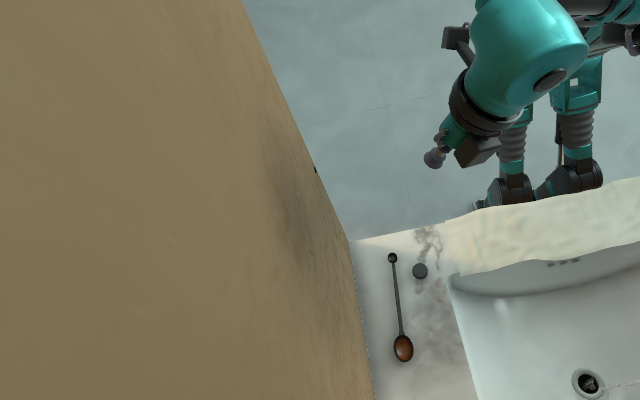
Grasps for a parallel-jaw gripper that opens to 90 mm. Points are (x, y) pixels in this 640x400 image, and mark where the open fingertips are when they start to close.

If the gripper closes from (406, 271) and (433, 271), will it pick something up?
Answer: Yes

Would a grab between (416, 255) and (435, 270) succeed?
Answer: No

